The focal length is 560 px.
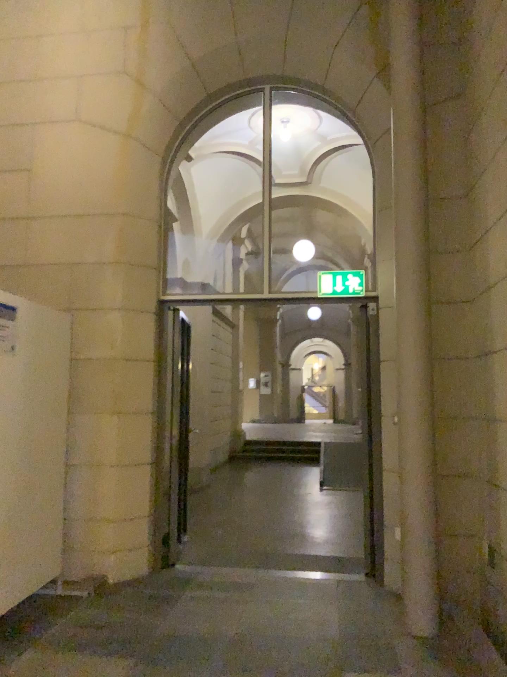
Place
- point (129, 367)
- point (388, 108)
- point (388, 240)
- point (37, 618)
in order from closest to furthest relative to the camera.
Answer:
point (37, 618), point (388, 108), point (388, 240), point (129, 367)

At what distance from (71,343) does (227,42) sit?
8.82ft

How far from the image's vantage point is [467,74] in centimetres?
372

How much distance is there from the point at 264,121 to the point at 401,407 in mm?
2666

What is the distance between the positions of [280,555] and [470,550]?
5.29 ft

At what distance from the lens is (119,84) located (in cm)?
460

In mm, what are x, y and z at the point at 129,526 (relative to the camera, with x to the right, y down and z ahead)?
(-926, 1466, 4246)

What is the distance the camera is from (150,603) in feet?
12.1

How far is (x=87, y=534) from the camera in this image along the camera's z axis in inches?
163

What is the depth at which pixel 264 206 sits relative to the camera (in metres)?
4.65

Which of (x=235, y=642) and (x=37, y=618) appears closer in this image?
(x=235, y=642)

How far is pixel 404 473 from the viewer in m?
3.37

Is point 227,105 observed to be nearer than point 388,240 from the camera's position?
No

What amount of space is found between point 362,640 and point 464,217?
2.80 meters

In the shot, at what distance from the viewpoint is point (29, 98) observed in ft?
15.4

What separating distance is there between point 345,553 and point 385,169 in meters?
3.17

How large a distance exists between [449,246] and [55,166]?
10.3 feet

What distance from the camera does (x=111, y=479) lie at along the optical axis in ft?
14.0

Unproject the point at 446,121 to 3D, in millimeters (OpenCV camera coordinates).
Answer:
(1396, -1506, 4062)

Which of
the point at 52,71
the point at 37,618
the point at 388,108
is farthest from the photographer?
the point at 52,71

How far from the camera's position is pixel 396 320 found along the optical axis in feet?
11.6

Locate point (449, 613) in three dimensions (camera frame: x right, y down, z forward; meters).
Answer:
(1.23, 1.77, 3.54)
